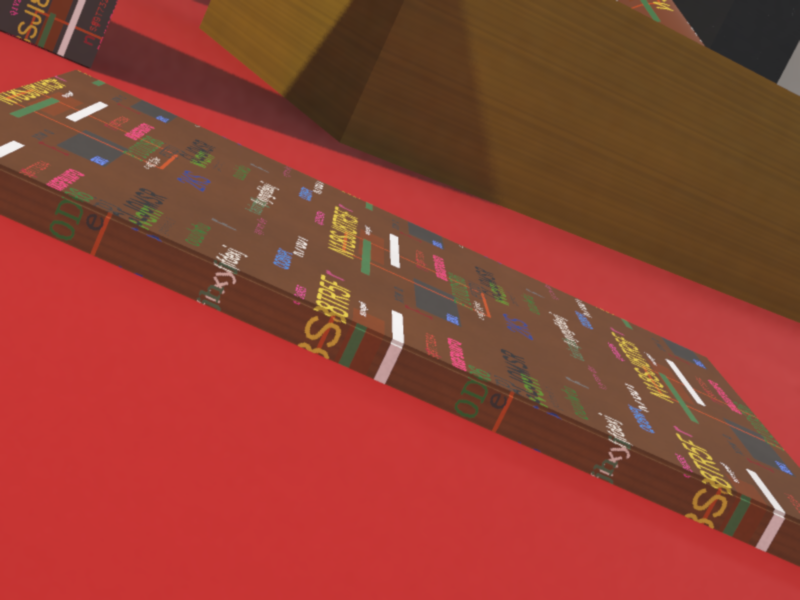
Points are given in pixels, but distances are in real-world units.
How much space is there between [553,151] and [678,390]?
326mm

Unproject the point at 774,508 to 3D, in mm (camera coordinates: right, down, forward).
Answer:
(87, 49, 310)

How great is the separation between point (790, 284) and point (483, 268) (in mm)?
423

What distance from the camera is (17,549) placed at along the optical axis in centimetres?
16.4

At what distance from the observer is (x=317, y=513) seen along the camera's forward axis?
0.216 metres

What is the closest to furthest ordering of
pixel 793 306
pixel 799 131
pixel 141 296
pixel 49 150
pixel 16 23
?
pixel 141 296, pixel 49 150, pixel 16 23, pixel 799 131, pixel 793 306

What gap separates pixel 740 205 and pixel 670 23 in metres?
0.158

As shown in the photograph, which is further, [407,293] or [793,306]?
[793,306]

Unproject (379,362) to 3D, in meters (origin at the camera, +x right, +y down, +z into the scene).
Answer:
(-0.005, 0.014, 0.299)

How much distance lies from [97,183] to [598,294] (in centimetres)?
29.9

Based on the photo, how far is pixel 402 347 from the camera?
11.80 inches

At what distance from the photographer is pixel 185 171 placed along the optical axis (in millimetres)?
369

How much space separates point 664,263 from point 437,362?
1.581ft

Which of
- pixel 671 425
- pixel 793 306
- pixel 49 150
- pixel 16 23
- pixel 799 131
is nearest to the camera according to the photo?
pixel 49 150

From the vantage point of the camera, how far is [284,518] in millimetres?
208

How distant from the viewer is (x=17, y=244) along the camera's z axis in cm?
27.6

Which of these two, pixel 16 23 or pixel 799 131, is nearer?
pixel 16 23

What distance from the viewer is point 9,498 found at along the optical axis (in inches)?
6.90

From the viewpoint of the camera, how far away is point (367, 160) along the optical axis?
0.634 m

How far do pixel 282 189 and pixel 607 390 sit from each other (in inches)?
4.84

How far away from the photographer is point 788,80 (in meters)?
4.084

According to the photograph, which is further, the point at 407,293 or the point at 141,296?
the point at 407,293

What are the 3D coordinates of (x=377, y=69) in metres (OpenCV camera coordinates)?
(-0.011, -0.111, 0.642)
